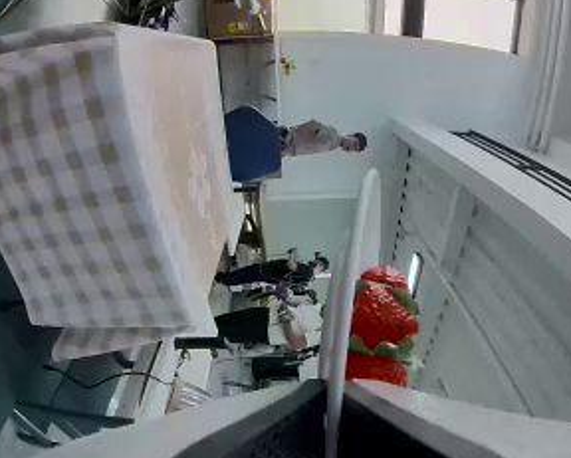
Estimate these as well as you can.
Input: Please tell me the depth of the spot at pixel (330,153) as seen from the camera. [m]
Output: 4.286 m
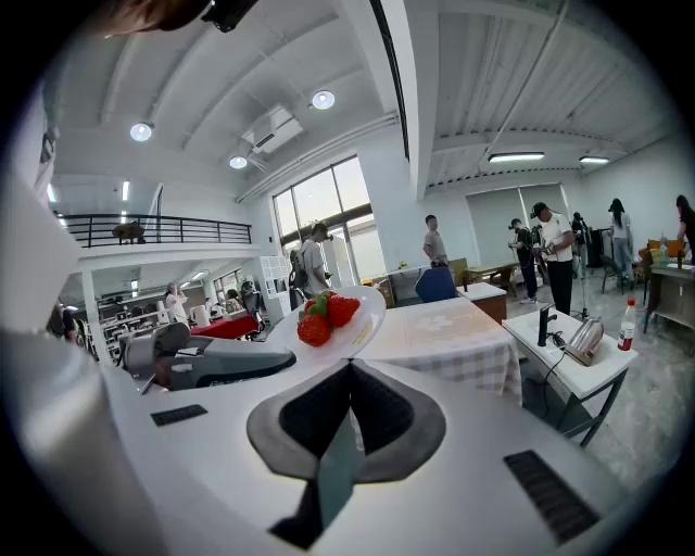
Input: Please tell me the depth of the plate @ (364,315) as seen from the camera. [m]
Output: 0.165 m
